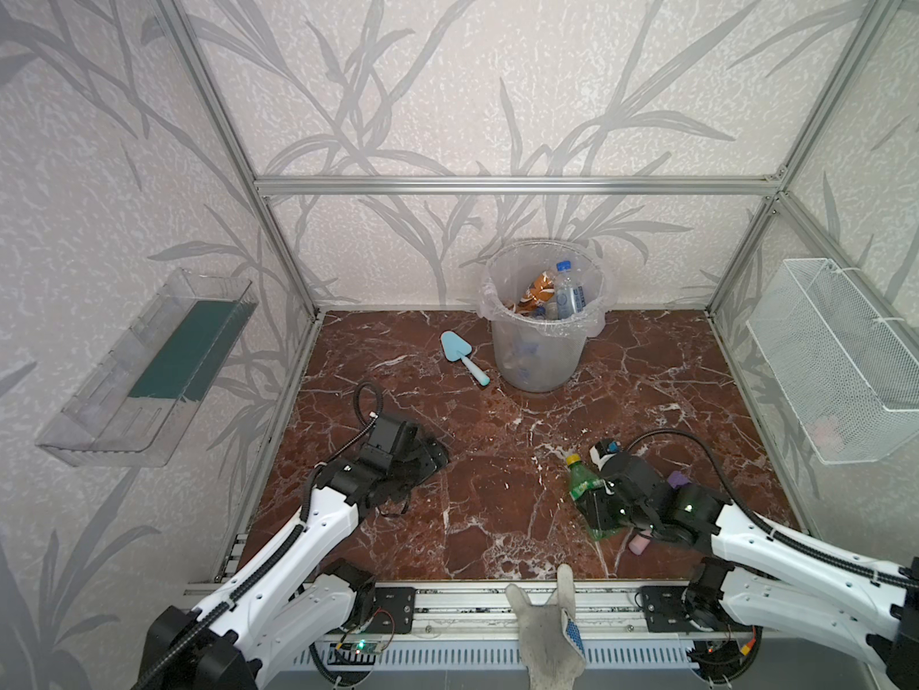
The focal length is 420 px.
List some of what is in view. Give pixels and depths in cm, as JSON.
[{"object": "aluminium front rail", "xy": [332, 609], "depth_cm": 60.0}]
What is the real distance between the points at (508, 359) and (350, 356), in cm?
43.9
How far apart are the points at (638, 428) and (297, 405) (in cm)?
82.4
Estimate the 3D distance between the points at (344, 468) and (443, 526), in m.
0.351
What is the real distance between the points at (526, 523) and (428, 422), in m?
0.321
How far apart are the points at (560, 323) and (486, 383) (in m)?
0.312
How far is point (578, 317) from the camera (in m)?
0.834
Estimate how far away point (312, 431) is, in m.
0.990
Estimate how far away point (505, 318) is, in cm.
84.6
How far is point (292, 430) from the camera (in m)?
0.992
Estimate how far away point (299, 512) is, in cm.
51.4
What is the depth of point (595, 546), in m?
0.824
